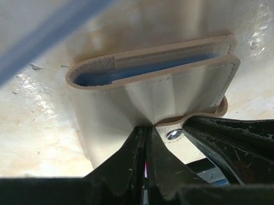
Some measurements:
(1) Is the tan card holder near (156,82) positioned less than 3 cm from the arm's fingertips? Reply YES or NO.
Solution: NO
